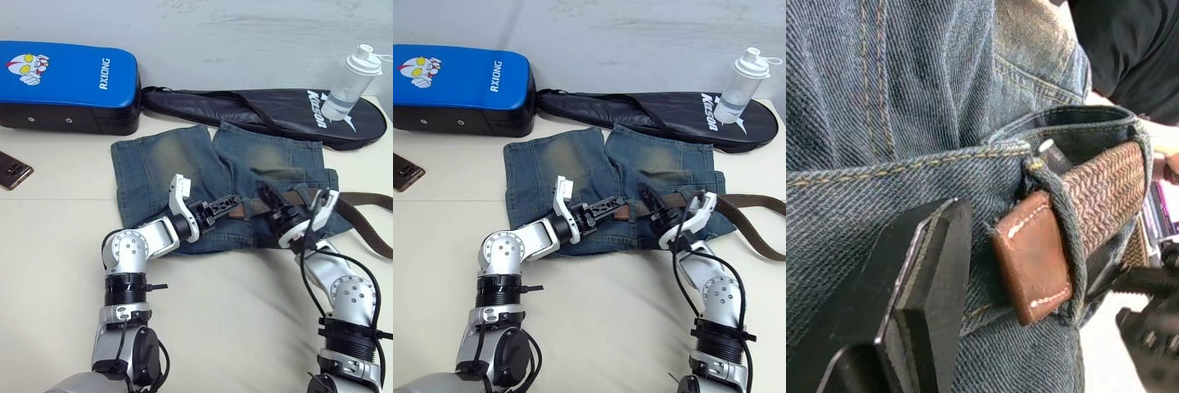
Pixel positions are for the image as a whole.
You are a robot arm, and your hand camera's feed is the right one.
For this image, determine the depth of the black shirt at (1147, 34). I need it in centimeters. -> 74.2 cm.
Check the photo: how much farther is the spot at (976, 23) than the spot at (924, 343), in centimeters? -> 6.5 cm.
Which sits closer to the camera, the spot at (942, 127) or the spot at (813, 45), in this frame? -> The spot at (813, 45).
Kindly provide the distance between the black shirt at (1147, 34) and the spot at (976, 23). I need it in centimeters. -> 72.1 cm.
